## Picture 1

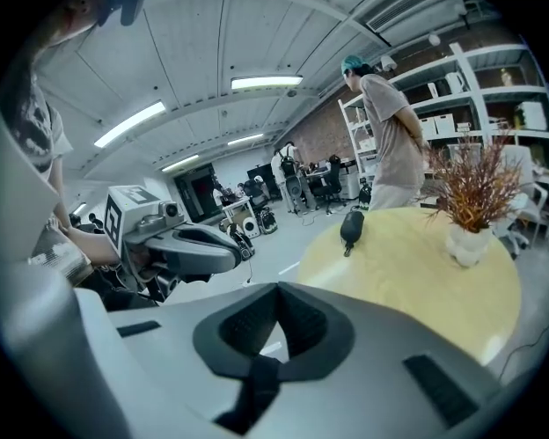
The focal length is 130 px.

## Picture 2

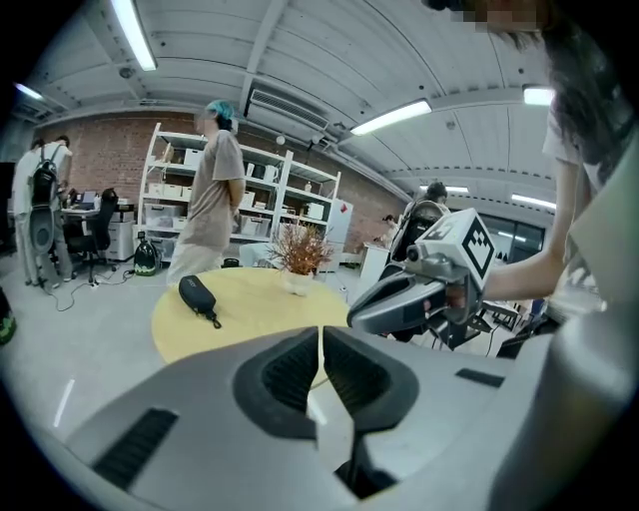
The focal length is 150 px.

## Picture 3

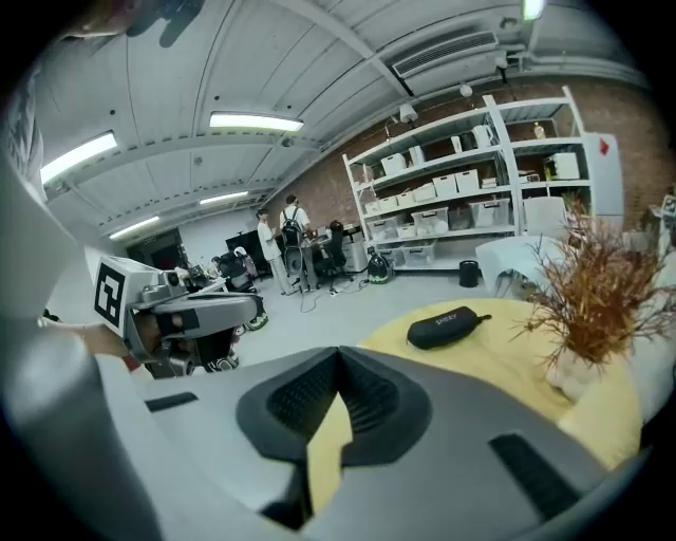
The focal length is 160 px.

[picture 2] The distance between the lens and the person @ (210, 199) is 65 centimetres.
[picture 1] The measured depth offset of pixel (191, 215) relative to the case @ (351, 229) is 418 centimetres.
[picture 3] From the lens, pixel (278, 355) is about 140 centimetres away.
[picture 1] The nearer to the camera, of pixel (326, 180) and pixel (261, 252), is pixel (261, 252).
